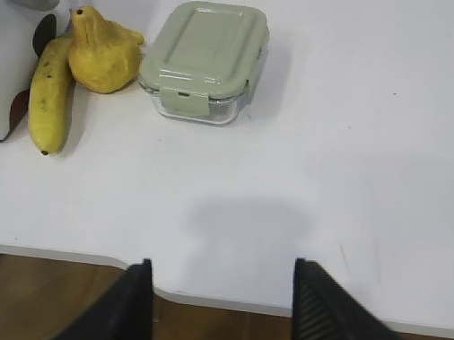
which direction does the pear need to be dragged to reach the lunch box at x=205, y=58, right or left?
right

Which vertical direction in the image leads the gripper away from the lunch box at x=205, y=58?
down

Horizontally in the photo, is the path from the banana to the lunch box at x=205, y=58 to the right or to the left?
right

